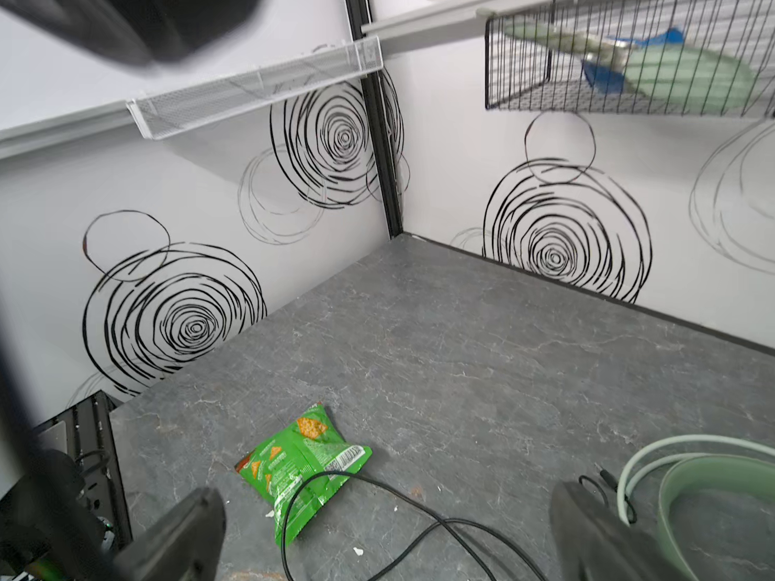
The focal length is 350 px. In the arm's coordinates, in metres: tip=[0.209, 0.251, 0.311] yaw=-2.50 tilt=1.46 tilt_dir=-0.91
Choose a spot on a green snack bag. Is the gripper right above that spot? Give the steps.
Green snack bag: at (308, 450)
Going straight down, the gripper lands: below the picture
Offset right in the picture: about -0.132 m
Offset up in the picture: about 0.204 m
Picture right, in the arm's axes = (cos(yaw), sin(yaw)) = (cos(-2.50), sin(-2.50)) = (-0.801, -0.598)
Picture up, in the arm's axes = (-sin(yaw), cos(yaw)) = (0.598, -0.801)
Move = offset right * picture right + offset up * picture up = -0.132 * (-0.801, -0.598) + 0.204 * (0.598, -0.801) = (0.228, -0.084) m
Target = tip + move = (0.209, 0.251) + (0.228, -0.084) = (0.437, 0.167) m
Length of the move = sqrt(0.228^2 + (-0.084)^2) = 0.243 m
Lined up (within 0.02 m)? 0.243 >= 0.02, so no
